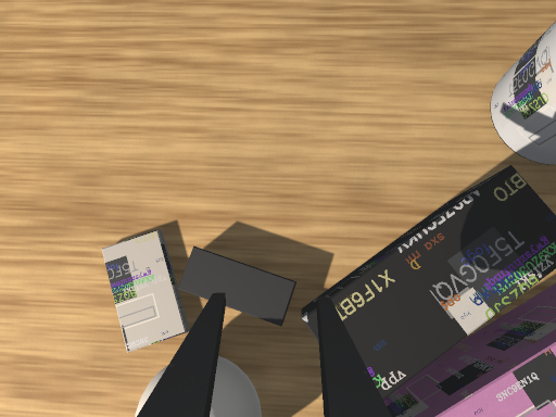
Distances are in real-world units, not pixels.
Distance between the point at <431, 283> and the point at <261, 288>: 101 millimeters
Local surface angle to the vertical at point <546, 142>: 0°
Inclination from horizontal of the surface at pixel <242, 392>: 68°
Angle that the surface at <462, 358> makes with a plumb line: 0°
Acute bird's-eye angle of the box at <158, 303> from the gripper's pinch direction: 69°
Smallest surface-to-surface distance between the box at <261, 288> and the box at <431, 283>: 8 millimeters
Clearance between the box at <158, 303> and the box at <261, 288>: 5 millimeters
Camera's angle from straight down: 11°
